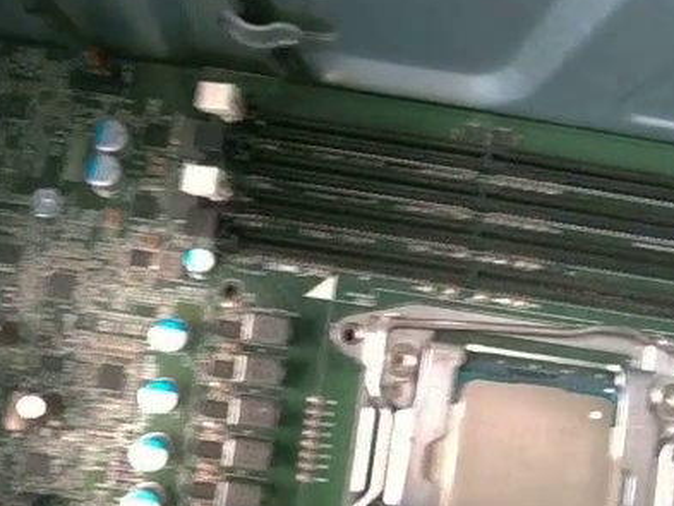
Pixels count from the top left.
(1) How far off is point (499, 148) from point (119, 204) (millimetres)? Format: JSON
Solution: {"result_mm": 102}
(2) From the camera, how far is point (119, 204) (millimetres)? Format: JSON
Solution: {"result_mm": 177}
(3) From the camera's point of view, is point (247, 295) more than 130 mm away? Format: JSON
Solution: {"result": true}
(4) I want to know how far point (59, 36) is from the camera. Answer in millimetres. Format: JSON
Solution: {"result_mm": 176}
